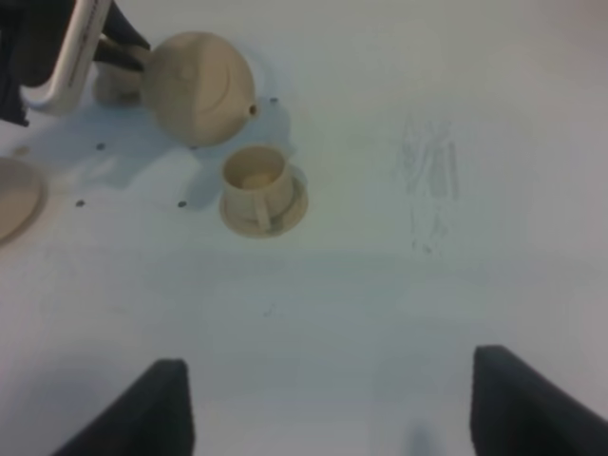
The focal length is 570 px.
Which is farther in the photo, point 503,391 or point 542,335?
point 542,335

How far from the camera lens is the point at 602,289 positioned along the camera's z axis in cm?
38.9

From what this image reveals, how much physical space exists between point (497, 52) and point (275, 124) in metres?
0.231

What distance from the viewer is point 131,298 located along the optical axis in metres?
0.419

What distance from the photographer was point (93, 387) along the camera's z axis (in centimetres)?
37.8

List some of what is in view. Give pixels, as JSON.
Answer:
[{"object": "teapot", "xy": [195, 85]}, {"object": "teacup", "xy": [257, 185]}]

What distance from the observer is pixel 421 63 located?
0.565m

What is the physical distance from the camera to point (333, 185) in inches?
18.58

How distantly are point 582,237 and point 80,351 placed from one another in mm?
364

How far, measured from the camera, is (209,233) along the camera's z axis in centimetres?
45.2

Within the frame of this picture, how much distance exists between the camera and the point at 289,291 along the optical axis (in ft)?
1.347

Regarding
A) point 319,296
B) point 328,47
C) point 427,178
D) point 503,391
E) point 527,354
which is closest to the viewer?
point 503,391

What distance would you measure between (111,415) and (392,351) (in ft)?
0.984

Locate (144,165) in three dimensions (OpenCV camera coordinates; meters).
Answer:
(-0.139, -0.058, 0.507)

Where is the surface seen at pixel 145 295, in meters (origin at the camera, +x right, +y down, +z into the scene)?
(-0.114, 0.047, 0.419)

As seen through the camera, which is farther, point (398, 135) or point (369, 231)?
point (398, 135)

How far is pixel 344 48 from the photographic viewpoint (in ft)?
1.939

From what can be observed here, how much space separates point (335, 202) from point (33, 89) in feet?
0.778
